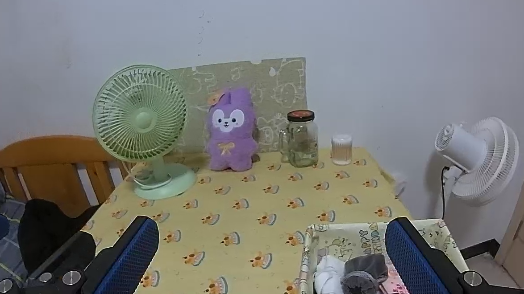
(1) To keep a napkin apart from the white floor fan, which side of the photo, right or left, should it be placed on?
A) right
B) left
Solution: B) left
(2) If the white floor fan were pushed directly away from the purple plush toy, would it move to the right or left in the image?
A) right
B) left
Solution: A) right
